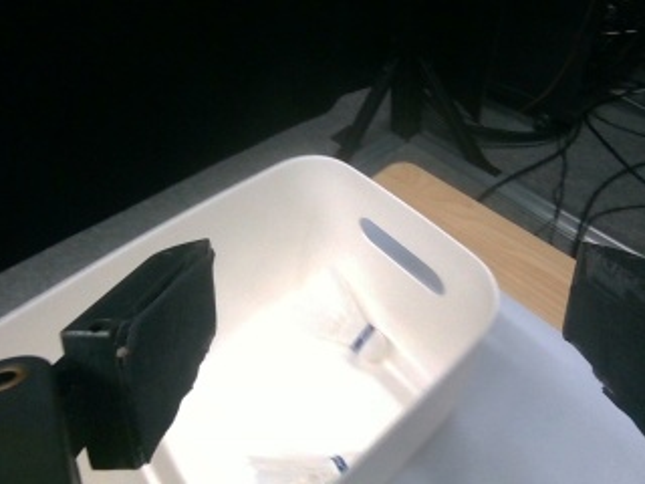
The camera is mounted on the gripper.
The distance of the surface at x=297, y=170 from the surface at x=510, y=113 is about 150.5 cm.
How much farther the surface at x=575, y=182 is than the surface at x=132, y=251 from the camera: 106.2 cm.
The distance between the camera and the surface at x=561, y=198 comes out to 129.9 cm.
